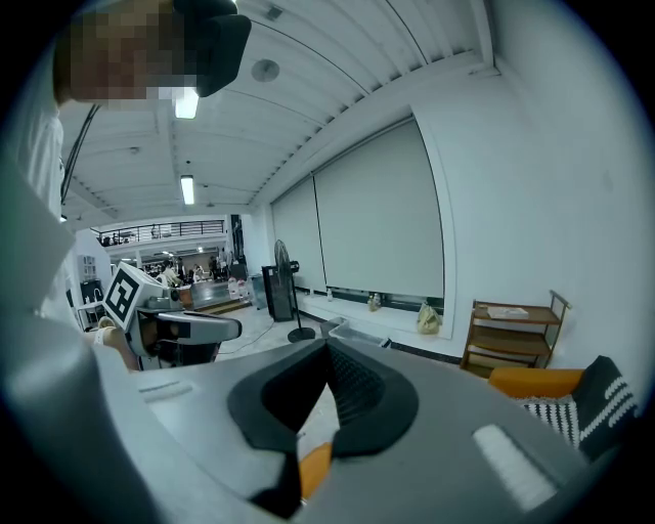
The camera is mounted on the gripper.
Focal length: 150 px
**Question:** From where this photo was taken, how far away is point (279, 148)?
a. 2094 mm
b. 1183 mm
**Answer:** a.

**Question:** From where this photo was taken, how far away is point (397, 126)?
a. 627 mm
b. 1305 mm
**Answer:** b.

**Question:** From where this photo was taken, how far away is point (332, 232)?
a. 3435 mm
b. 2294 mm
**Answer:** b.

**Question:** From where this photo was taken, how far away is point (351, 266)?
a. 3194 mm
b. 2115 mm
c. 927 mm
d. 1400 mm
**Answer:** b.

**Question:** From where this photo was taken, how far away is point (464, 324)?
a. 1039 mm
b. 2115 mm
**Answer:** a.

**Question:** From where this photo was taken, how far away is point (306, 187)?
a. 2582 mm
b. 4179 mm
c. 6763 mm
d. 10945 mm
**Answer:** a.

